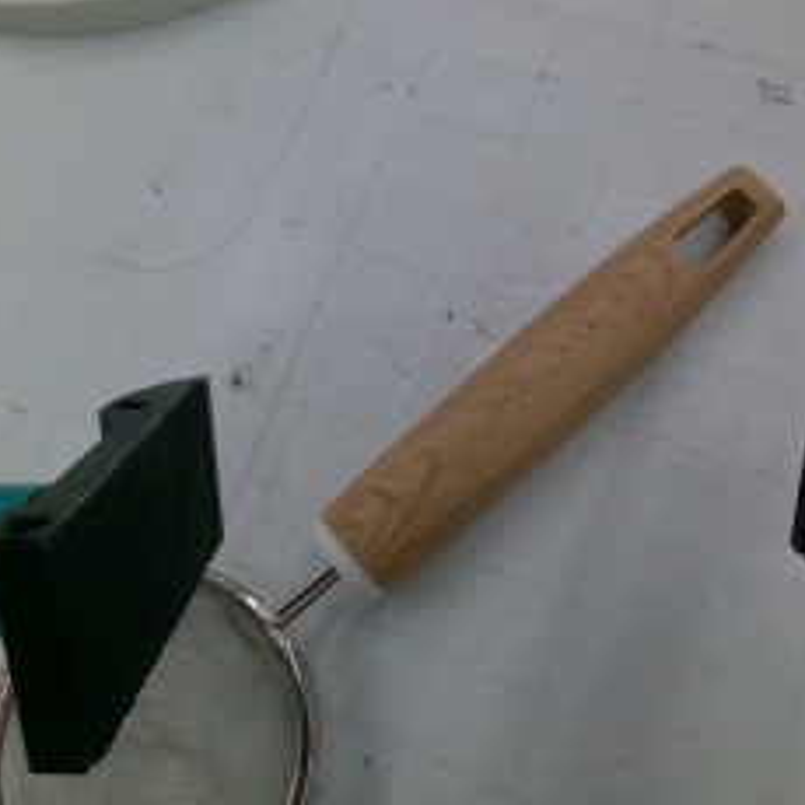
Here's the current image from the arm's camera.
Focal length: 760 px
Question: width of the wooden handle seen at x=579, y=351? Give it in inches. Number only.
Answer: 0.8

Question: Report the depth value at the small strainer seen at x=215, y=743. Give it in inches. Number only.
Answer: 6.2

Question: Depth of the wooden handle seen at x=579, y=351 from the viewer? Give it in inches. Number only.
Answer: 6.1

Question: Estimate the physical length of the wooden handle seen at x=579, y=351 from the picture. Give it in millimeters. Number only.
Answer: 120

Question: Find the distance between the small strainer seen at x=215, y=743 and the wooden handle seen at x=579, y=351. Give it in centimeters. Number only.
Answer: 11.0

